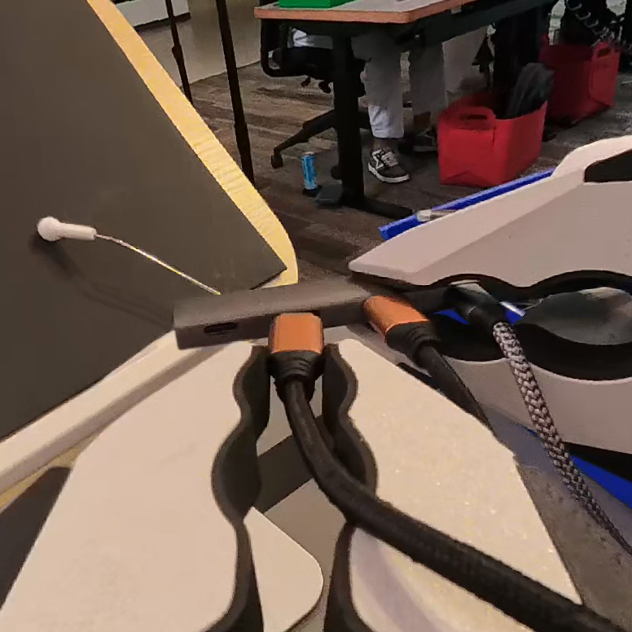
- Taking depth into account, what's the distance between the spot at pixel (15, 77) and the spot at pixel (2, 386)? Tell me briefly.
- Just about 16.2 cm.
- Which is closer: the spot at pixel (2, 386), the spot at pixel (15, 77)? Tell me briefly.
- The spot at pixel (2, 386) is in front.
- Now find how far the spot at pixel (514, 559) is from the spot at pixel (111, 575). Tell me briefly.
- Estimated: 4.8 cm.
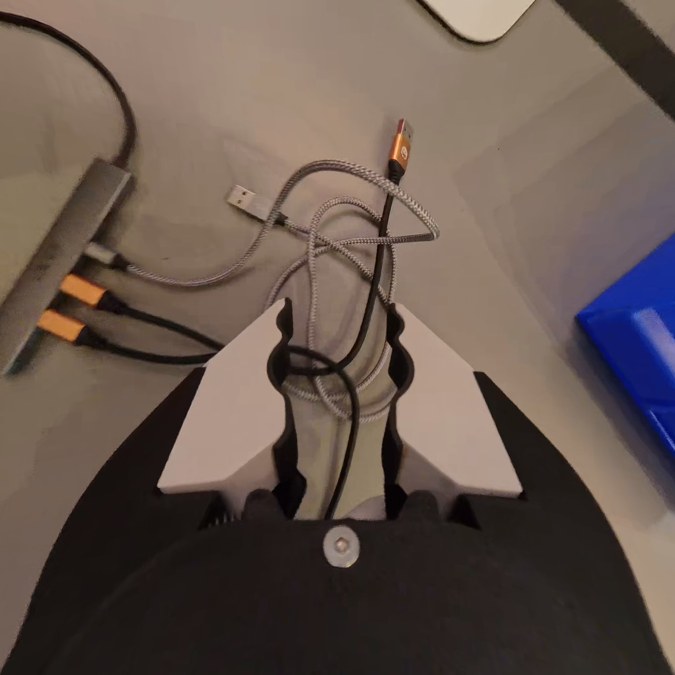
- Taking depth into account, what's the distance between the spot at pixel (384, 215) and the spot at pixel (84, 331)? Tell me briefly.
- Just about 17.6 cm.
- Which is closer: the spot at pixel (71, 387), the spot at pixel (406, 510)? Tell me briefly.
- The spot at pixel (406, 510) is in front.
- Now find how far the spot at pixel (534, 500) is from the spot at pixel (21, 112). Tell me briefly.
- Estimated: 28.7 cm.
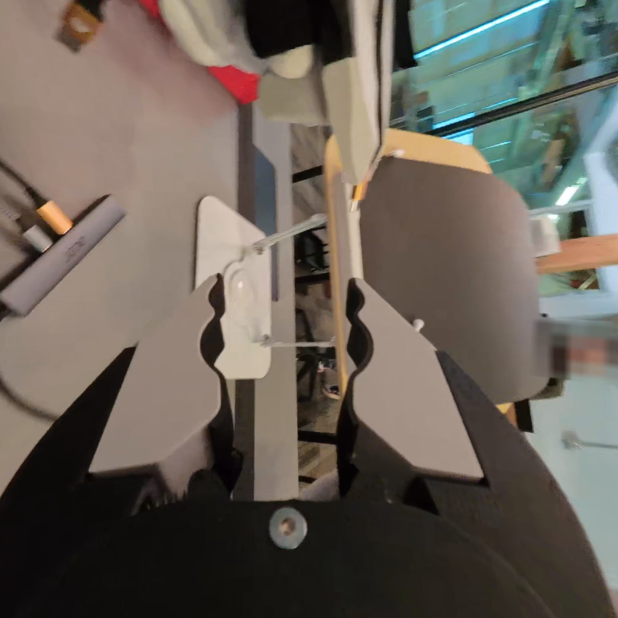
- Taking depth into account, what's the distance between the spot at pixel (453, 23) and the spot at pixel (141, 231)? Tell me briefly.
- Just about 693.6 cm.
- Which is closer: the spot at pixel (86, 146), the spot at pixel (453, 23)? Tell me briefly.
- The spot at pixel (86, 146) is in front.
- Now find how far the spot at pixel (65, 53) is from the spot at pixel (162, 453). Tell me briefly.
- Estimated: 34.0 cm.
